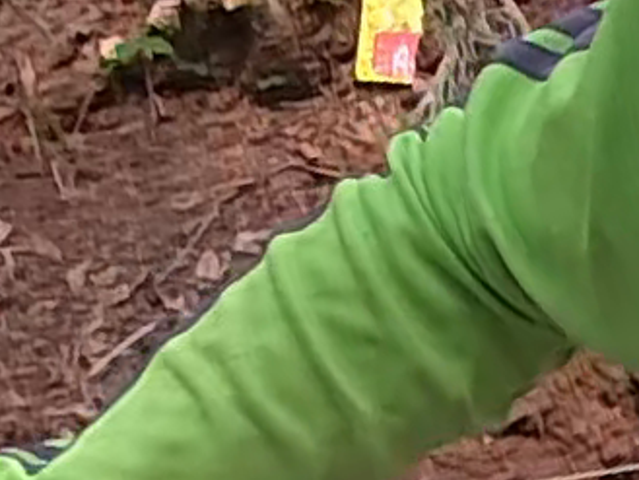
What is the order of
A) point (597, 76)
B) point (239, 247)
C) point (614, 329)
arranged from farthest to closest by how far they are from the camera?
point (239, 247) → point (614, 329) → point (597, 76)

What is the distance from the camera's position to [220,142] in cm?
103.0

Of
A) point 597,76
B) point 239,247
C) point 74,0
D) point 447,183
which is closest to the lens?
point 597,76

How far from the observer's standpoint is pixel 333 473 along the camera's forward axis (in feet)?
1.43

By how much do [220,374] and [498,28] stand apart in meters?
0.64

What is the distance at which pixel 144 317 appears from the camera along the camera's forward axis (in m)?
0.95

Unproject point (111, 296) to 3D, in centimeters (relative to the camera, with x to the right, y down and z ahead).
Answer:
(-15.8, 4.3, 96.9)

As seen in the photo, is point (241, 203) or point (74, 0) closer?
point (241, 203)

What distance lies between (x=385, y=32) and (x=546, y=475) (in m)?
0.40

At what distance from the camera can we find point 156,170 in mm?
1027

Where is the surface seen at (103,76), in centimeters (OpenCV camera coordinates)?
(-18.0, -13.7, 105.5)

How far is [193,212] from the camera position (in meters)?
1.00

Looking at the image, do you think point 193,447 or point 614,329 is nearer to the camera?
point 614,329

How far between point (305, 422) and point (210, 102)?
0.65 meters

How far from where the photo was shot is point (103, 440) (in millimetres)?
433

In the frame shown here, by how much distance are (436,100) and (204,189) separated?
0.20 metres

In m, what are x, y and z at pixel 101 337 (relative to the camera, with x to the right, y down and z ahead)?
(-0.161, 0.072, 0.943)

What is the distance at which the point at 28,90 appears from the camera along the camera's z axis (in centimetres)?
110.9

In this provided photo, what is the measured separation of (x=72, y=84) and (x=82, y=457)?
707 millimetres

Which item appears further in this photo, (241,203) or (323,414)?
(241,203)

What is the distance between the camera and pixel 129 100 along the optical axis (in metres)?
1.06

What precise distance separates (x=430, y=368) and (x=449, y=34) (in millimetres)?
650

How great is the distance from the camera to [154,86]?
3.455 feet
